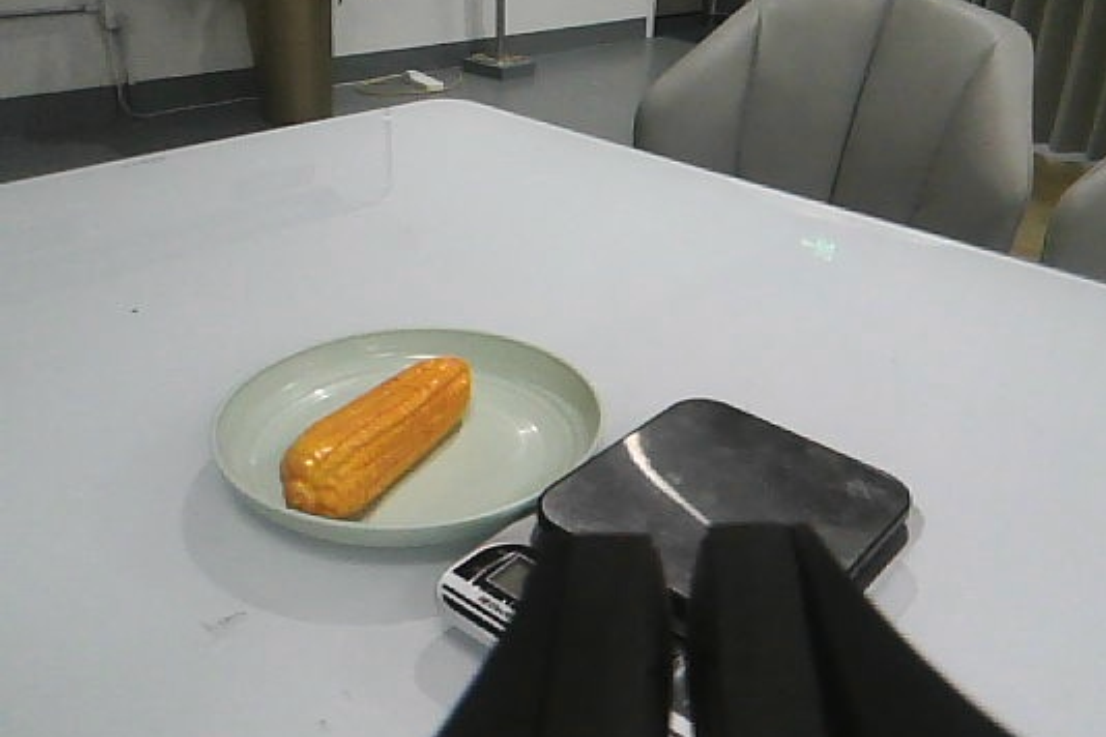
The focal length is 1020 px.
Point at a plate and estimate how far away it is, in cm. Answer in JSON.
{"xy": [527, 433], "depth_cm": 56.6}
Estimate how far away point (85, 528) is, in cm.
48.0
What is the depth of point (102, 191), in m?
0.864
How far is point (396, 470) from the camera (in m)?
0.506
